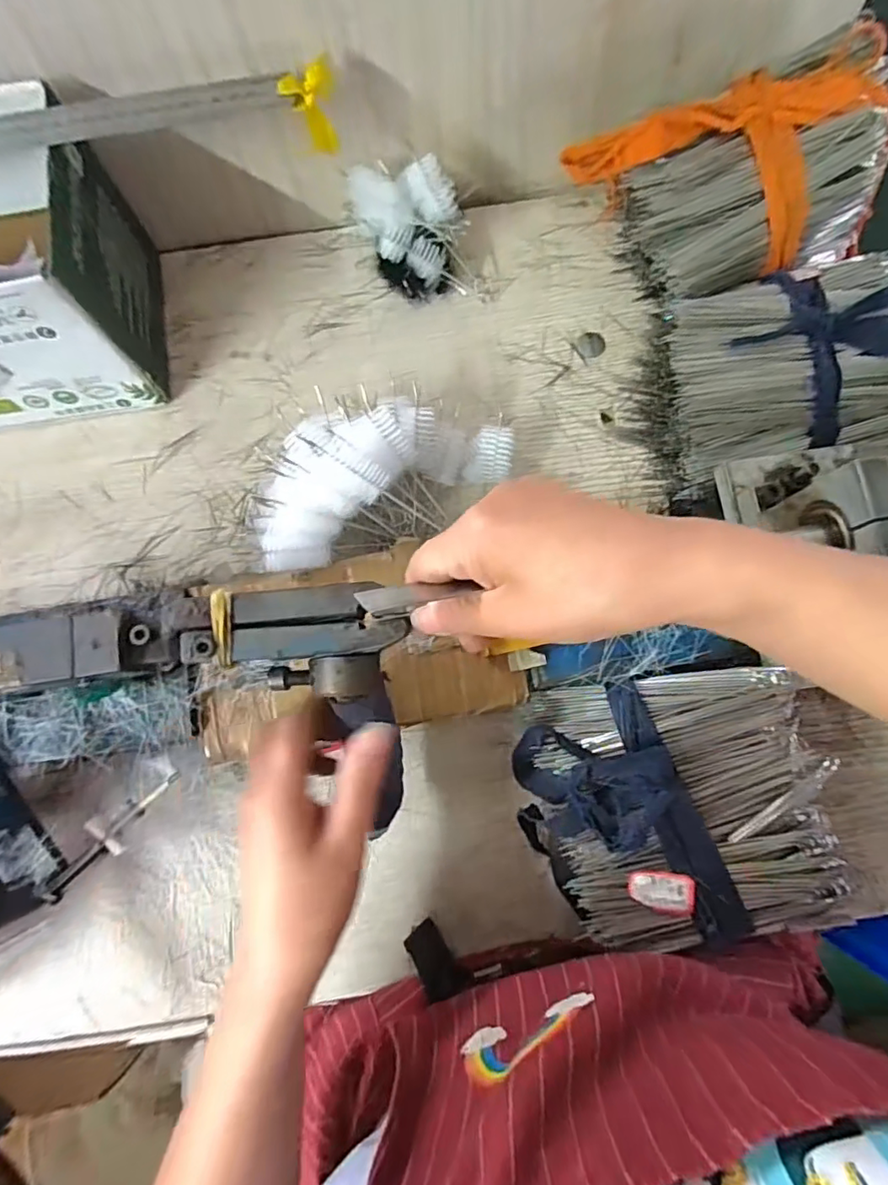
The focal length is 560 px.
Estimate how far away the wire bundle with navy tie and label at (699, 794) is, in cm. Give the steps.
Edge pixels: (511, 766), (838, 766)
Real size ~ 20.9 cm
Apparent size = 838 - 511 = 327 px
Distance from the camera = focal length * real size / apparent size = 560 * 20.9 / 327 = 35.8 cm
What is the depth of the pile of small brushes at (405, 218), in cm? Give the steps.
Edge pixels: (427, 153), (426, 299)
Real size ~ 11.6 cm
Apparent size = sqrt((427 - 426)**2 + (299 - 153)**2) = 146 px
Distance from the camera = focal length * real size / apparent size = 560 * 11.6 / 146 = 44.5 cm
